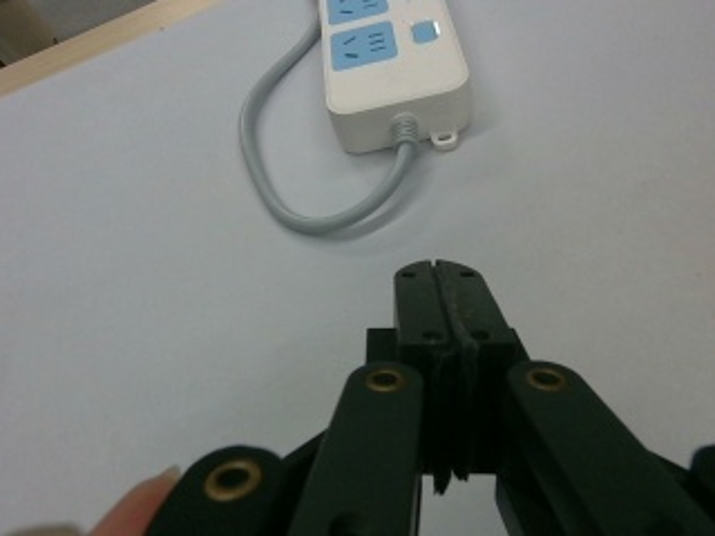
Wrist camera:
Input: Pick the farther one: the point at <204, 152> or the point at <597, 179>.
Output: point at <204, 152>
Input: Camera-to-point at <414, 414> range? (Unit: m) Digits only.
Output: 0.064
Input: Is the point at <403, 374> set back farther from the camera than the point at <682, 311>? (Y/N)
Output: N
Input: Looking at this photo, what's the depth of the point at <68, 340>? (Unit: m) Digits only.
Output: 0.241
